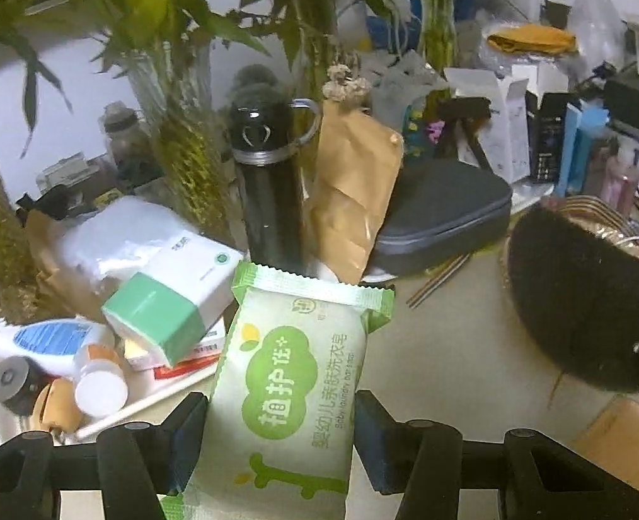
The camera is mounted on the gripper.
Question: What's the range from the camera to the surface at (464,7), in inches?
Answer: ~41.5 inches

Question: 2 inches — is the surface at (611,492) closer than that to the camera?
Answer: no

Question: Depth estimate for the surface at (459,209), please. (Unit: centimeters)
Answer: ~53.3 centimeters

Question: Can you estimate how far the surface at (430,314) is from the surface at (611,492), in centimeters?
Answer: ~46.2 centimeters

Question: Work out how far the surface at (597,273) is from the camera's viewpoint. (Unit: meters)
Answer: ~0.216 meters

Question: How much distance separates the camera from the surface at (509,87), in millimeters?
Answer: ~609 millimeters

